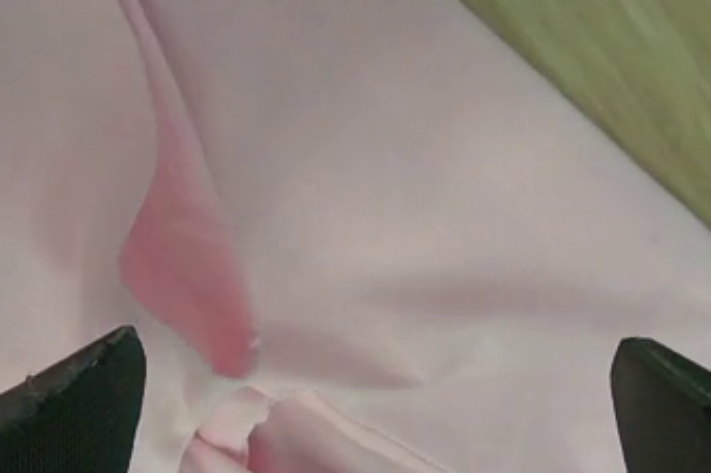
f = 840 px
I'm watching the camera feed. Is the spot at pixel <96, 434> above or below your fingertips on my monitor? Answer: Below
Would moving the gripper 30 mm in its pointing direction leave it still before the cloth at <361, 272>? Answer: Yes
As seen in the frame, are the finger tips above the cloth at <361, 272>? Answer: No
